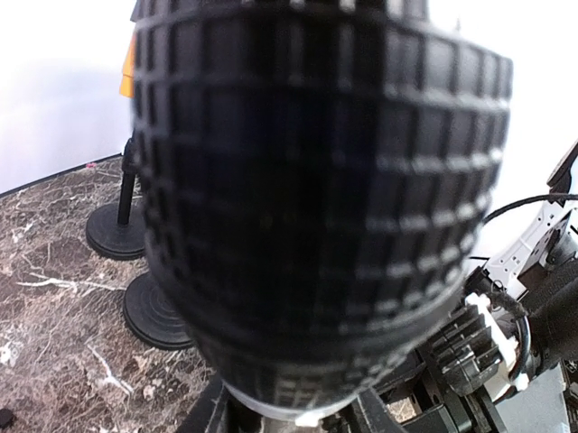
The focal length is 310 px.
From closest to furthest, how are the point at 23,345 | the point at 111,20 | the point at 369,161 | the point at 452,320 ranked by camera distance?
the point at 369,161
the point at 452,320
the point at 23,345
the point at 111,20

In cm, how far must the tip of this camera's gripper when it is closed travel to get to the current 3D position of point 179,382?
25.1

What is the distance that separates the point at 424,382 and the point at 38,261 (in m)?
0.426

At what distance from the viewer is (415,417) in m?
0.133

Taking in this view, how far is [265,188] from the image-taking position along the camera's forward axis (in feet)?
0.127

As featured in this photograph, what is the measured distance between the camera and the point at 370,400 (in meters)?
0.064

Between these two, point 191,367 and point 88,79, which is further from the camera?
point 88,79

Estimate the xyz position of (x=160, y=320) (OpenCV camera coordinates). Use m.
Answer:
(-0.135, 0.115, 0.316)

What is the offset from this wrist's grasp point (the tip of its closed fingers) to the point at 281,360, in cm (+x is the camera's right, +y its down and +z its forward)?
(-0.2, -3.0, -4.4)

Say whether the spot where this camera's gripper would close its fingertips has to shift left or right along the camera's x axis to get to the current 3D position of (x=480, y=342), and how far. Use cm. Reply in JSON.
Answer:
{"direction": "right", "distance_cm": 6.8}

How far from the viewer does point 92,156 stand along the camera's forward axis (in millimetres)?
518

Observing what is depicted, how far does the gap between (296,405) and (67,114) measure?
0.549m

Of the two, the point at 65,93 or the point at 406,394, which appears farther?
the point at 65,93

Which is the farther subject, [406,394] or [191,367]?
[191,367]

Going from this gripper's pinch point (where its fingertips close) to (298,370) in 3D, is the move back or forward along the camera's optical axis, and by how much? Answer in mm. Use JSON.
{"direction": "back", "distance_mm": 43}

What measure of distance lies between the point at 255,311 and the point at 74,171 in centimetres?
56.1

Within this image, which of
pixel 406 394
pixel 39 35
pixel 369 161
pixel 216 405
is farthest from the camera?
pixel 39 35

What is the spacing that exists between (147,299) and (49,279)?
0.132 m

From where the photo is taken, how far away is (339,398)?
2.23 inches

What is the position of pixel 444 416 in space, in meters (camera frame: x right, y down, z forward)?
(0.088, 0.107, 0.127)

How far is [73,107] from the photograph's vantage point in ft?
1.366

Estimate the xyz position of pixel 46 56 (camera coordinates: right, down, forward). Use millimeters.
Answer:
(-339, -234, 315)

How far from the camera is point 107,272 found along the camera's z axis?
0.350m

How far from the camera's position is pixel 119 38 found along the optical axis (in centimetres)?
41.2

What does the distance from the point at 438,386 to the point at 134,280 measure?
0.337 m

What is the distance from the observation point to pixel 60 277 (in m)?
0.310

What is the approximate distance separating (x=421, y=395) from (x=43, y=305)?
37.7 cm
